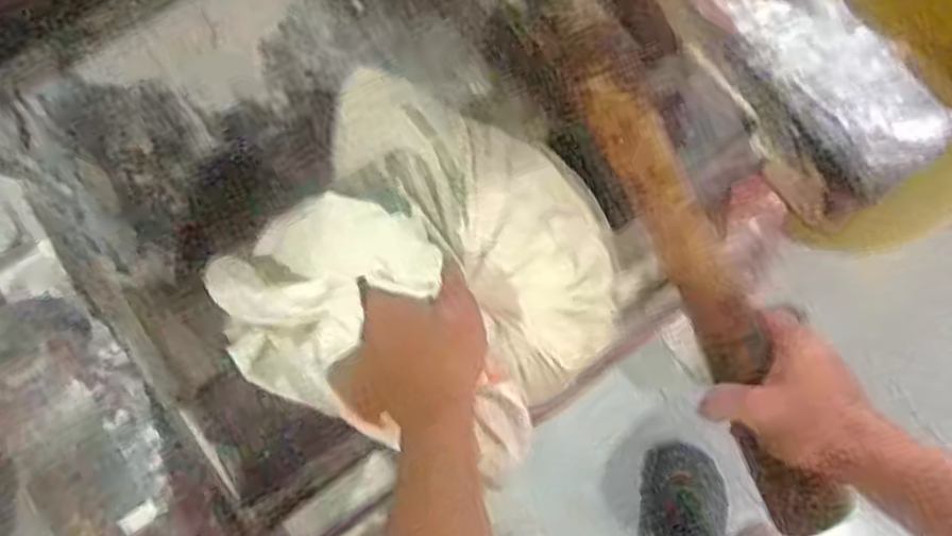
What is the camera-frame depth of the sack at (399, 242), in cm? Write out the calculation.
Opposite edges: (213, 259), (500, 474)
Real size across the line of sight ≈ 26.6 cm
Size in pixels = √((500 − 213)² + (474 − 259)²) = 359 px
Focal length ≈ 840 px
Depth = focal length × real size ÷ size in pixels = 840 × 26.6 ÷ 359 = 62.2 cm
